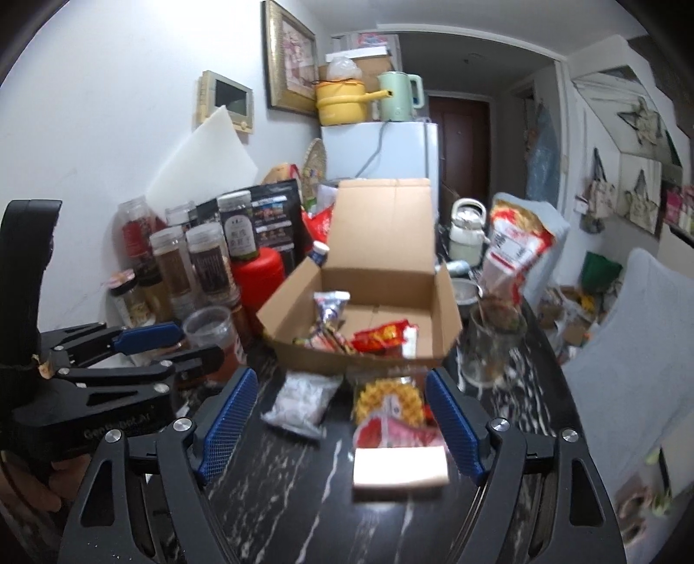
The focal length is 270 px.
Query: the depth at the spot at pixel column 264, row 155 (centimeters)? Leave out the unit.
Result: 78.0
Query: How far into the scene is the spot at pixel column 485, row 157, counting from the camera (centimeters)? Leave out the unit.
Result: 303.3
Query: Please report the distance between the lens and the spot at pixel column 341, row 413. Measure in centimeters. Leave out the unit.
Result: 34.4
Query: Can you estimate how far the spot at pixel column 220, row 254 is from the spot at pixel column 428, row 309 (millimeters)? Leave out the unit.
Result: 410
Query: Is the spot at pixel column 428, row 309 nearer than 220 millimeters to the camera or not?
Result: No
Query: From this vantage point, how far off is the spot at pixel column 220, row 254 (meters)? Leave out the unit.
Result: 0.376
